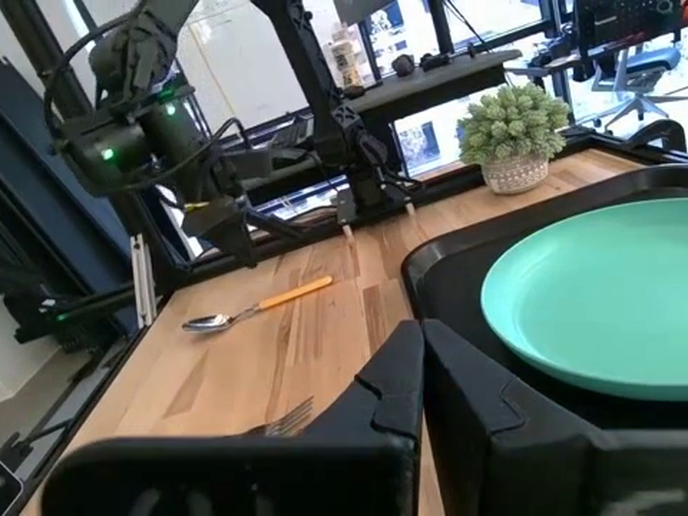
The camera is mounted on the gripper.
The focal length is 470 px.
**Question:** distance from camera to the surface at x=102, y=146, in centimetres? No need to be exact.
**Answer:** Looks like 45 cm.

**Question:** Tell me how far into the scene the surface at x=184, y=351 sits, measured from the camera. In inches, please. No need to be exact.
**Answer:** That's 23 in.

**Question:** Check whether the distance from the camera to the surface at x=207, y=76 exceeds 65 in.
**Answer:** Yes

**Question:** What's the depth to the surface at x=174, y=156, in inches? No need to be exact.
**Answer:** 20 in or so.

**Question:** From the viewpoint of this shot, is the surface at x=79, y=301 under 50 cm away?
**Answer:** No

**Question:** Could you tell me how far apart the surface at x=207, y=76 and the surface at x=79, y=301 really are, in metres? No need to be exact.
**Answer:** Around 2.88 m.

